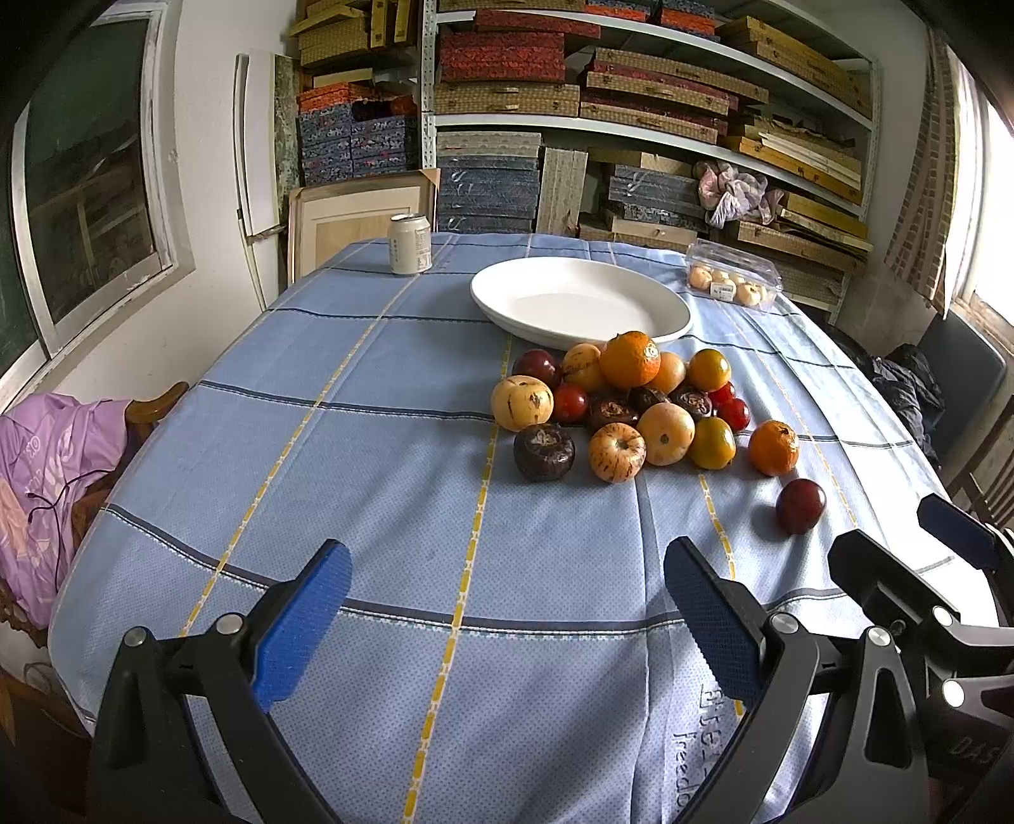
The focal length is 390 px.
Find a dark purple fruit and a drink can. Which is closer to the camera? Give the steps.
Dark purple fruit: pixel (544, 450), depth ≈ 24.8 cm
Drink can: pixel (410, 247), depth ≈ 51.2 cm
Compare the depths: 24.8 < 51.2
Closer to the camera: dark purple fruit
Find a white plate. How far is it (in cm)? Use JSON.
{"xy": [551, 302], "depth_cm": 46.4}
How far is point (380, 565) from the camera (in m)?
0.203
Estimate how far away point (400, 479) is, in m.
0.252
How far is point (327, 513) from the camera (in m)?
0.227
